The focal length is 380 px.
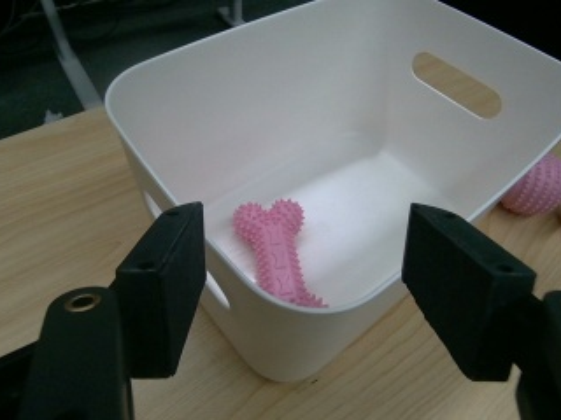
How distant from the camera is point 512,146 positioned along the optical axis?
29.3 cm

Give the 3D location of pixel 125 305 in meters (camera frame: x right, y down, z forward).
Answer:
(-0.028, 0.017, 0.068)

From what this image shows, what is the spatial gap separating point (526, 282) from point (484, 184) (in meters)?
0.284

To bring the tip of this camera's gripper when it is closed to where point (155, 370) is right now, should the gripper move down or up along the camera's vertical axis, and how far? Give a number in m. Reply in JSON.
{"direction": "down", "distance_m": 0.024}

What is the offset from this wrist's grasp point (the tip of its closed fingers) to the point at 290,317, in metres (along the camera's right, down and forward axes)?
(-0.002, 0.032, 0.027)

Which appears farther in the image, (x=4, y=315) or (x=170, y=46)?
(x=170, y=46)

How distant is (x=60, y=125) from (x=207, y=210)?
0.640 feet

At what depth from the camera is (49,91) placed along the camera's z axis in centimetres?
139.7

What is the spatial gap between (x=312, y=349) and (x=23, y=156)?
1.097 feet

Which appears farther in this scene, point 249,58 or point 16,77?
point 16,77

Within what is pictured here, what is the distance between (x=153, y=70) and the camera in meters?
0.218

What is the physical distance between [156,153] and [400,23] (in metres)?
0.225

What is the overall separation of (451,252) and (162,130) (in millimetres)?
211

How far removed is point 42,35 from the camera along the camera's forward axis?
1.602 meters

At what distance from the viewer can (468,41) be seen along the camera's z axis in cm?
28.5

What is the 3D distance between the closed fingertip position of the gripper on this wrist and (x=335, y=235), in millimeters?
219

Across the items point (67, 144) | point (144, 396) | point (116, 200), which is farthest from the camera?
point (67, 144)

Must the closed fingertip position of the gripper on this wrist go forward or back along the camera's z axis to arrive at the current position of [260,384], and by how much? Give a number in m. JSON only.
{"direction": "forward", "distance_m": 0.144}

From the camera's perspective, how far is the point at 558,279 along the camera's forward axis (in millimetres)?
329

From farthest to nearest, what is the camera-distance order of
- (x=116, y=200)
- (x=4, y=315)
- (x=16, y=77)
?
(x=16, y=77)
(x=116, y=200)
(x=4, y=315)

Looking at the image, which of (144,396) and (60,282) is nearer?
(144,396)

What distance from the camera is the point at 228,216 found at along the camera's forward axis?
325 millimetres

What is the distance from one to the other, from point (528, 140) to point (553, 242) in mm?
129

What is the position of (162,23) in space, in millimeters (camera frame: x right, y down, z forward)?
(-556, -875, 1759)

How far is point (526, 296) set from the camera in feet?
0.230

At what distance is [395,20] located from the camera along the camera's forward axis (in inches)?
12.52

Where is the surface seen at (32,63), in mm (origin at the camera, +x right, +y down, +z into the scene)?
(-998, -589, 1488)
